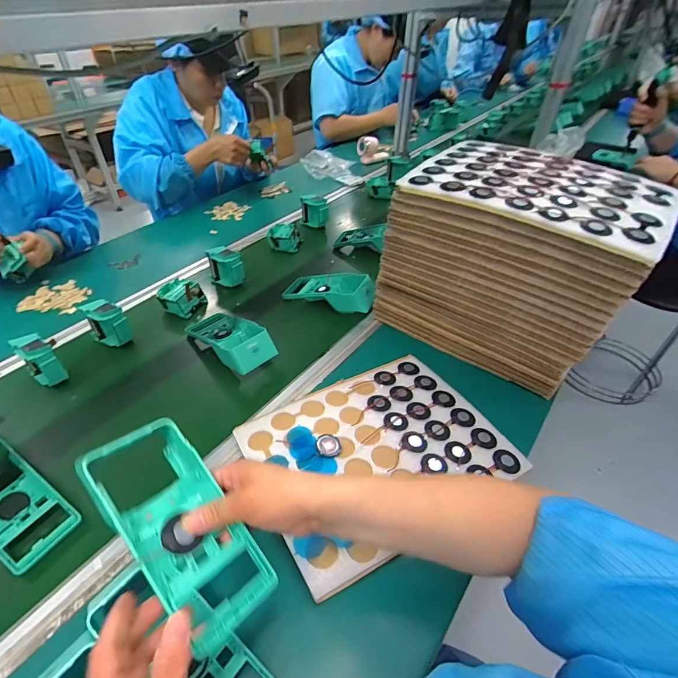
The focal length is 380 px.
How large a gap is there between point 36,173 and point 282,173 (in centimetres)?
74.9

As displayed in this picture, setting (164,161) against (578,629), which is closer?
(578,629)

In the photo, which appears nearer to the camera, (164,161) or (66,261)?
(66,261)

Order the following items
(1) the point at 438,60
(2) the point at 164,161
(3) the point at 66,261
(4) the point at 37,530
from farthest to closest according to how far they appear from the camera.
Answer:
(1) the point at 438,60
(2) the point at 164,161
(3) the point at 66,261
(4) the point at 37,530

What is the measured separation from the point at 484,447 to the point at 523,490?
18.0 centimetres

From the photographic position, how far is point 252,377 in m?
0.62

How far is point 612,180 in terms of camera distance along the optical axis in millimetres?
550

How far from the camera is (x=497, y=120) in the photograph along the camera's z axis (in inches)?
67.07

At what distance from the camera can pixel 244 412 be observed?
1.842 ft

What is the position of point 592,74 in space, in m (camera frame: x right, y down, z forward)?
(1.289, -1.344, 2.207)

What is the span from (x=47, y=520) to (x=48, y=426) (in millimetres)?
159

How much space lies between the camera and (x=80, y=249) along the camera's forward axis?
0.93 m

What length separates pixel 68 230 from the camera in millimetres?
888

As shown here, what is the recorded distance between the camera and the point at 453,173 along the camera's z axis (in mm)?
578

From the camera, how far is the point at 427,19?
1.19 meters

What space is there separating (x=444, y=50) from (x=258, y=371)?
2.21 meters

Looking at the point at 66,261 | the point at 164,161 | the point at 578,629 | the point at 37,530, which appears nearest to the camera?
the point at 578,629

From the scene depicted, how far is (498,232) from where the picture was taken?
0.51m

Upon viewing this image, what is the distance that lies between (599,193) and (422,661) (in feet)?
1.89

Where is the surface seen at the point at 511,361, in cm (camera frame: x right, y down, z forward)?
(26.1, 3.8, 60.6)

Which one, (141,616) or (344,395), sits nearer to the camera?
(141,616)

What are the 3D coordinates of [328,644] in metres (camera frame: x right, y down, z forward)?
(-0.011, 0.301, 0.348)

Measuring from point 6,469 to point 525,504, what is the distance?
0.64 m
